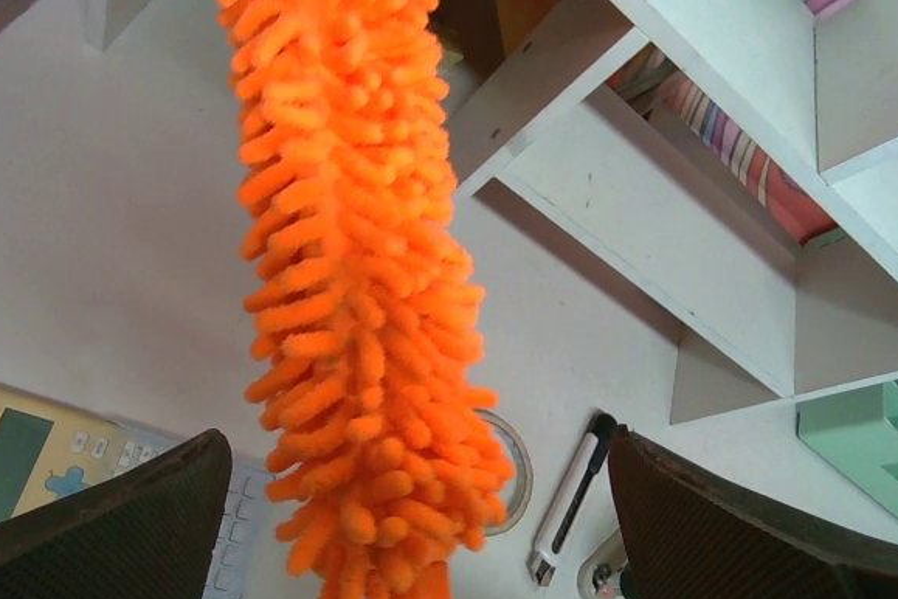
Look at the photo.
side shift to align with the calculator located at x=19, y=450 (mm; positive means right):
-201
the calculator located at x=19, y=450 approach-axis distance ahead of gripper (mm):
81
